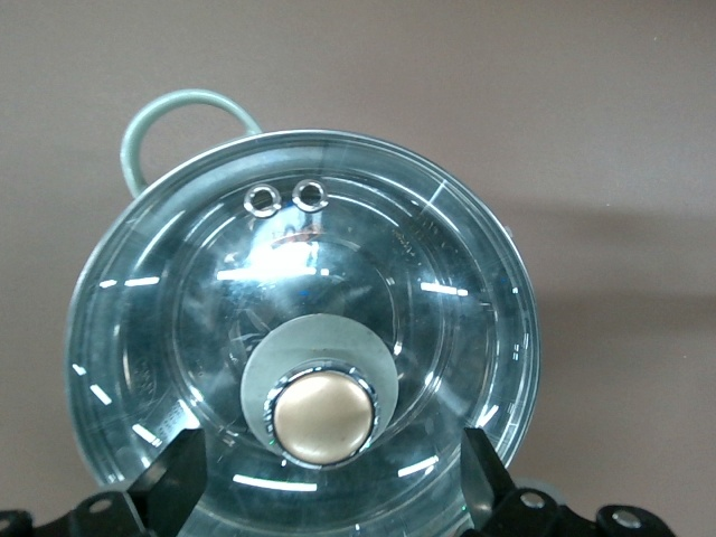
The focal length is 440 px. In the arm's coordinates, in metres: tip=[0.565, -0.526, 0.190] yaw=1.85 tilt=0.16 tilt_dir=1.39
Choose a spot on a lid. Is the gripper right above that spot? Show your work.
Lid: at (314, 344)
Where the gripper would land: (334, 437)
Offset right in the picture ≈ -0.005 m
Offset up in the picture ≈ 0.032 m
Picture right, in the arm's axes = (cos(yaw), sin(yaw)) = (cos(1.85), sin(1.85)) = (-0.276, 0.961)
Picture up, in the arm's axes = (-sin(yaw), cos(yaw)) = (-0.961, -0.276)
Move = offset right × picture right + offset up × picture up = -0.005 × (-0.276, 0.961) + 0.032 × (-0.961, -0.276) = (-0.029, -0.014) m
Target = tip + move = (0.565, -0.526) + (-0.029, -0.014) = (0.536, -0.540) m
Length of the move = √((-0.029)² + (-0.014)²) = 0.032 m
Lined up (within 0.02 m)? 0.032 ≥ 0.02, so no
